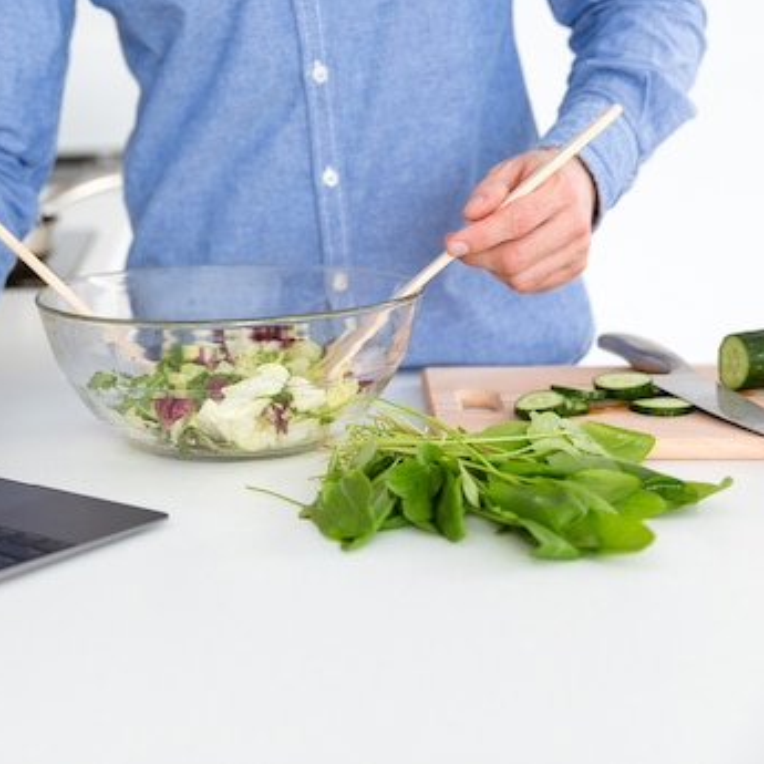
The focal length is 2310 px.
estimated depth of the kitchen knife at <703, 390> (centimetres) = 170
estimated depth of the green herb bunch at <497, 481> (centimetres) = 146
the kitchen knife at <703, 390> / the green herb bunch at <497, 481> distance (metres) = 0.31
